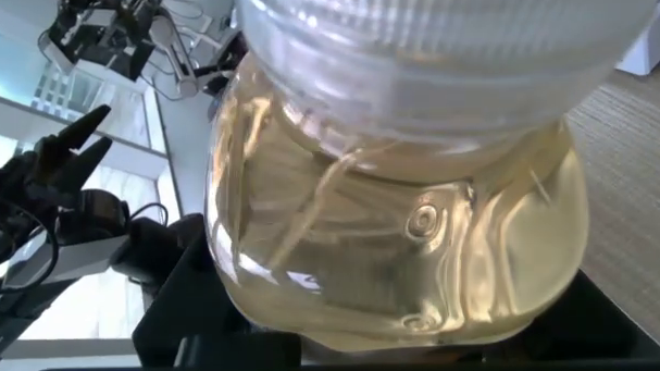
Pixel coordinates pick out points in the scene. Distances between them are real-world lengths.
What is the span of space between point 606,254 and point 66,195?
515 mm

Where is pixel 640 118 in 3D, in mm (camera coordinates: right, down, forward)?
(219, -48, 250)

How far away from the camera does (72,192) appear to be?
40.4 cm

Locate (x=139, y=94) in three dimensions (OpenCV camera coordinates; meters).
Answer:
(-1.806, -0.869, 3.304)

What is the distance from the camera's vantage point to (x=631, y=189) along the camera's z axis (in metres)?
0.24

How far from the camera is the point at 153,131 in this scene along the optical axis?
286.0 cm

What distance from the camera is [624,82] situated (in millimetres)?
263

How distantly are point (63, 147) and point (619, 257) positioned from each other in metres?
0.57

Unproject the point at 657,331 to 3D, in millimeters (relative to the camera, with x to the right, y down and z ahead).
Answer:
(196, 87, 216)

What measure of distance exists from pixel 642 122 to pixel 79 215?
21.47 inches

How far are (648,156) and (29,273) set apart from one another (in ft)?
1.94

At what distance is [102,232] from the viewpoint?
424mm

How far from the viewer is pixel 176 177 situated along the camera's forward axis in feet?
7.71

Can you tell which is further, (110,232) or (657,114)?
(110,232)

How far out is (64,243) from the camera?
402mm

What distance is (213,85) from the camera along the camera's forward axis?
1.88 m

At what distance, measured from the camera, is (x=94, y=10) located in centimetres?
122.6

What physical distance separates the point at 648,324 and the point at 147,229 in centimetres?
50.2

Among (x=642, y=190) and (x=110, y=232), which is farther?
(x=110, y=232)

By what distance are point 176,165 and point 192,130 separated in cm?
27.0
